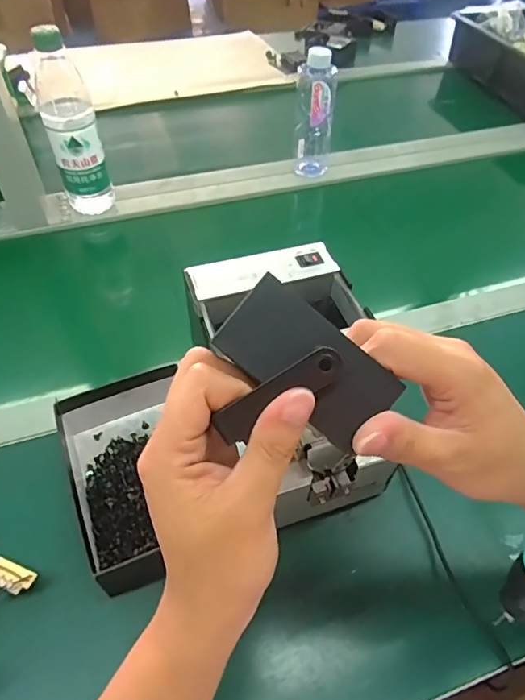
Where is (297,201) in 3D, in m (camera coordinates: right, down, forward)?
(0.058, -0.249, 0.808)

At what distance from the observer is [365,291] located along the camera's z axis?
922 millimetres

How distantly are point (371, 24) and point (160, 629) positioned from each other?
146.7 cm

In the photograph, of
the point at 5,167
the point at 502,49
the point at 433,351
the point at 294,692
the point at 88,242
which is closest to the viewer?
the point at 433,351

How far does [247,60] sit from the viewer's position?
46.31 inches

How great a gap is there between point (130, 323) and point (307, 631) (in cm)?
67.5

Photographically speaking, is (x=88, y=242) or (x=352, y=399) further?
(x=88, y=242)

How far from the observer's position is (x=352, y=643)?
0.355 meters

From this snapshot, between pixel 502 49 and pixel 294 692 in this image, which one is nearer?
pixel 294 692

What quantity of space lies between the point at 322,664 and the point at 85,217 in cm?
62.2

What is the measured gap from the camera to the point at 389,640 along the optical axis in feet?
1.172

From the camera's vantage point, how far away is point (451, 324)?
1.867 ft

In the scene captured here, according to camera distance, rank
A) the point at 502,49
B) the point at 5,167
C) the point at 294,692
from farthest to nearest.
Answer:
the point at 502,49, the point at 5,167, the point at 294,692

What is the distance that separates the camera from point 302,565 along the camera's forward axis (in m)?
0.386

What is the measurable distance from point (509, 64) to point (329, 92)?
0.533m

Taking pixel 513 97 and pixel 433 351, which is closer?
pixel 433 351

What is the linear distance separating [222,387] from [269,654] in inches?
9.77

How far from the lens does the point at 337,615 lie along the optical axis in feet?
1.199

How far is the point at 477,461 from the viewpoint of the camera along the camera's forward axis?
220 millimetres

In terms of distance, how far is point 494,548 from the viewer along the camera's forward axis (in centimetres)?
40.4

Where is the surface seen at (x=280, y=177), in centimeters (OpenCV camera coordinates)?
(2.9, -27.9, 77.7)

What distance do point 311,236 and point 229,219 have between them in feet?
0.482

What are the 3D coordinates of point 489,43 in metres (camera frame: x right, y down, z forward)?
(0.464, -0.627, 0.979)
